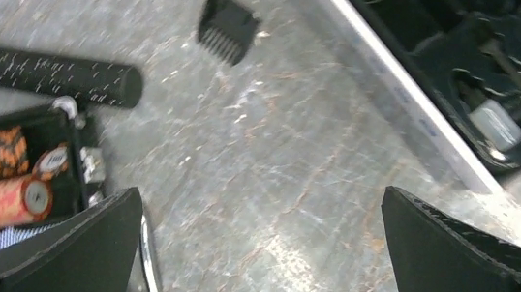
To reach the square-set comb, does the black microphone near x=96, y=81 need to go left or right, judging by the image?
right
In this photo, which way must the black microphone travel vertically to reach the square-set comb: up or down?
up
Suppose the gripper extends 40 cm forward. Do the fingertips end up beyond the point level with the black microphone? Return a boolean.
true
